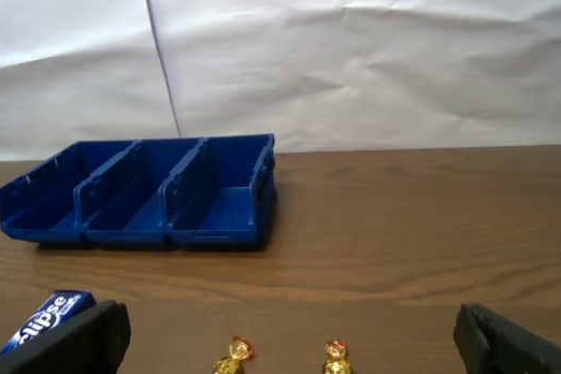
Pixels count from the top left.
[request] Approach-axis distance from fingertips to the blue candy pack, please.
Options: 0.22 meters | 0.15 meters
[reply] 0.15 meters
[request] Estimate how far the blue candy pack sits to the left or right of the gripper tips.
Options: left by 0.21 meters | right by 0.21 meters
[reply] left by 0.21 meters
